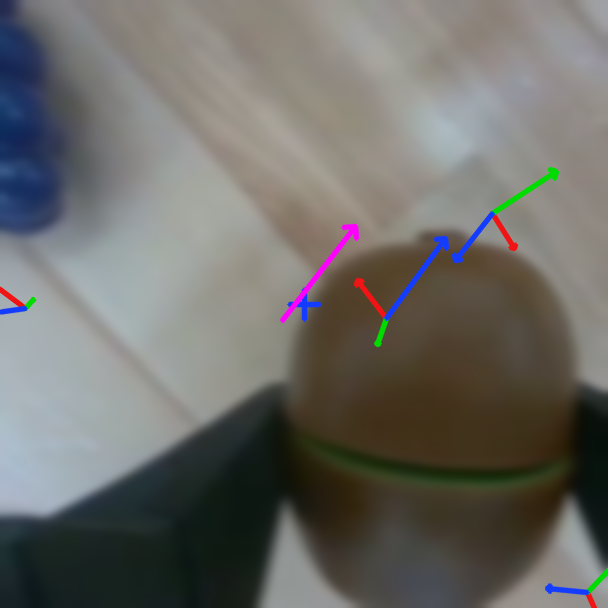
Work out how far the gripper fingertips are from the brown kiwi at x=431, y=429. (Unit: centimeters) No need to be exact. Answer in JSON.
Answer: {"value_cm": 3}
